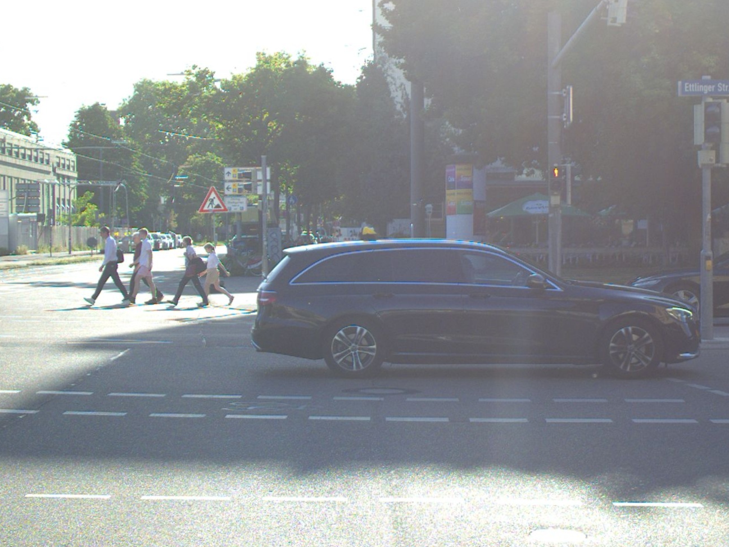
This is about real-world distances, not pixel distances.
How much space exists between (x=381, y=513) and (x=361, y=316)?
9379 mm

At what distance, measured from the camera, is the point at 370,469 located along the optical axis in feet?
43.1

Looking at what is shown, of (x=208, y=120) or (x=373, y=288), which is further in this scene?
(x=208, y=120)

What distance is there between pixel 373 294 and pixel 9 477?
27.7 ft

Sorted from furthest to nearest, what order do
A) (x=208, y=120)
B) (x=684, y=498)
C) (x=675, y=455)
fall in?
(x=208, y=120), (x=675, y=455), (x=684, y=498)

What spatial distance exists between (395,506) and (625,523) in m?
1.43

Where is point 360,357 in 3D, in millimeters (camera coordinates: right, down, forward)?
(-39, 882, 20377)

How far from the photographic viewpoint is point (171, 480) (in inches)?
488

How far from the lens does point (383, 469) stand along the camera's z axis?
515 inches

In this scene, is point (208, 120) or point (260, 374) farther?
point (208, 120)

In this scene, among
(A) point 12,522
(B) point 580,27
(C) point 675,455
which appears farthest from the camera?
(B) point 580,27

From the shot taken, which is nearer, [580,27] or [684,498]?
[684,498]

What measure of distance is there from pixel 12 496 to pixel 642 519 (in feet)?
12.1

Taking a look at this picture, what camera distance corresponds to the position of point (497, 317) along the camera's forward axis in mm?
20301

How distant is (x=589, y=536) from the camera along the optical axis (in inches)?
408

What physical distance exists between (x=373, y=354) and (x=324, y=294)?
815 millimetres

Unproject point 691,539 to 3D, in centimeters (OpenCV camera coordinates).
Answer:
(174, 141, 1024)

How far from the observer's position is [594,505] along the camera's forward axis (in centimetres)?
1147

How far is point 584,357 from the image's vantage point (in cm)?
2034

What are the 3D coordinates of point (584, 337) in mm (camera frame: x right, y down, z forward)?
(2328, 673, 20358)

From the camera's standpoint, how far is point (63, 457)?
531 inches

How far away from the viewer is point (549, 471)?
13036 millimetres

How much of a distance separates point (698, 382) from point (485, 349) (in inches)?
88.8
